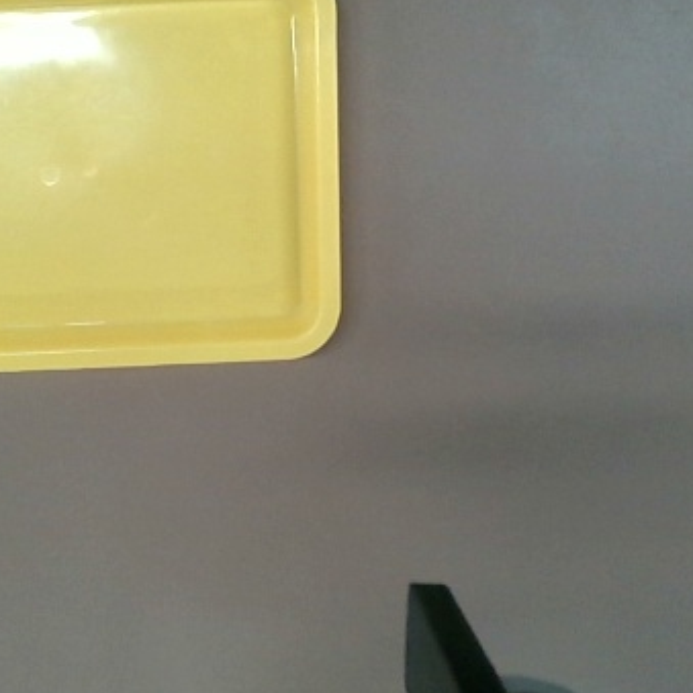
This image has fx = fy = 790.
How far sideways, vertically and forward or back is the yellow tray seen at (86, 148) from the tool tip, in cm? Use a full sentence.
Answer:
Relative to the gripper's fingertips, the yellow tray is positioned 8.7 cm left, 12.6 cm up and 39.8 cm forward.
